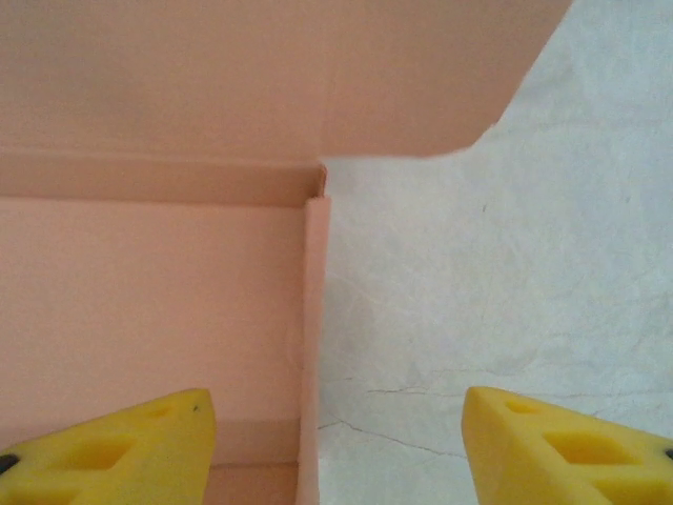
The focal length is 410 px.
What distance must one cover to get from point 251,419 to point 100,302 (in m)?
0.071

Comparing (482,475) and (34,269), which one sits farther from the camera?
(34,269)

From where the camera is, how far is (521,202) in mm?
170

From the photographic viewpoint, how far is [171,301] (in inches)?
5.95

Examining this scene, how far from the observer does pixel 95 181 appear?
13.7cm

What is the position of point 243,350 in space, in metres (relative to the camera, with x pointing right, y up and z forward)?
(-0.033, -0.037, 0.156)

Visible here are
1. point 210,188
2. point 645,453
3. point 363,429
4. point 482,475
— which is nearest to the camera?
point 645,453

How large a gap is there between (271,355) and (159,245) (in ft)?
0.191

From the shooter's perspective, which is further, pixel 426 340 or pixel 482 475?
pixel 426 340

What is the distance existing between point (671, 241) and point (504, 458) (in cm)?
16.8

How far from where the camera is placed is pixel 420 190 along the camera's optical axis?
0.536 feet

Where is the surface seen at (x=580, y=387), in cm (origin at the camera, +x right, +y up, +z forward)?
(10.9, -5.8, 17.9)

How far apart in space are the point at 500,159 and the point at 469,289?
0.055 meters

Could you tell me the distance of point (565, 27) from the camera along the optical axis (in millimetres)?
169

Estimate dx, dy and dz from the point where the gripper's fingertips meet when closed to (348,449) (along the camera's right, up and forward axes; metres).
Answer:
(0.005, -0.043, 0.072)

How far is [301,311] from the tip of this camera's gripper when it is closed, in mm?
69

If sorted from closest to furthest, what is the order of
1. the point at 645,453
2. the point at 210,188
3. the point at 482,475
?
the point at 645,453
the point at 482,475
the point at 210,188

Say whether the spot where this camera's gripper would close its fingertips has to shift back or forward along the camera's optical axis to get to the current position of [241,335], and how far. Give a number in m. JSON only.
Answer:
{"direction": "forward", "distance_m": 0.063}

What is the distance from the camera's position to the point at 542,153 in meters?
0.170

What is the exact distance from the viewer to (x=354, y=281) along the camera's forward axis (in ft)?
0.529

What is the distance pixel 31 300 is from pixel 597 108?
234mm

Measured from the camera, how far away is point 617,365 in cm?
18.1

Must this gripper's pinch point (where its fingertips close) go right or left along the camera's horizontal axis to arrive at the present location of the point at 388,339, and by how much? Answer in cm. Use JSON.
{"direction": "right", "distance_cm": 2.1}

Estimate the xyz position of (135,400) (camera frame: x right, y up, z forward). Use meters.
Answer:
(-0.072, -0.054, 0.151)

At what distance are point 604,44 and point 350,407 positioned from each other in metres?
0.184

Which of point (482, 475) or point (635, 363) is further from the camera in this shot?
point (635, 363)

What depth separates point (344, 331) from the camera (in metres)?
0.162
